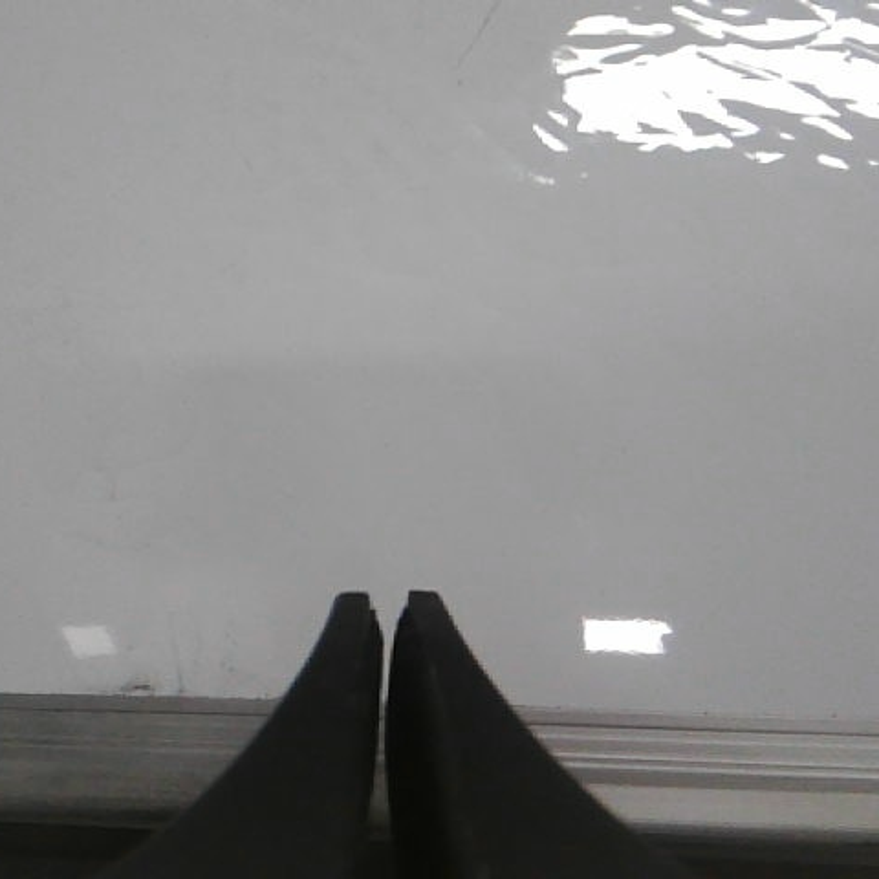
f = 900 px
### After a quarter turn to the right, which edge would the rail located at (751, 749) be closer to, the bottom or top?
bottom

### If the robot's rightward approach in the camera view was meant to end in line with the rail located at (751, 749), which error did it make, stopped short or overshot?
stopped short

